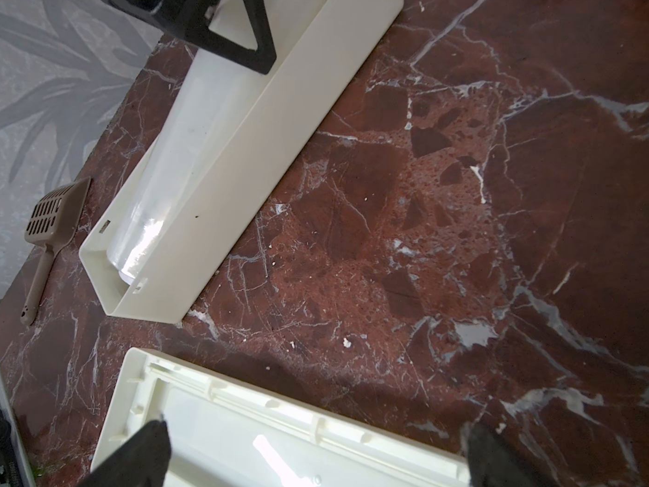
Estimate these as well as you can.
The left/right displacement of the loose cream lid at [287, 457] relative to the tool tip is 1.8 centimeters to the left.
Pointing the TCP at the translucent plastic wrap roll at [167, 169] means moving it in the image up.
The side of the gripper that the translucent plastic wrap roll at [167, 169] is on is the left.
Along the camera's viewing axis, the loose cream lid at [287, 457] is 20.6 centimeters out.
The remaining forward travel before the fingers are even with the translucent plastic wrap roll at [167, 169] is 17.9 centimeters.
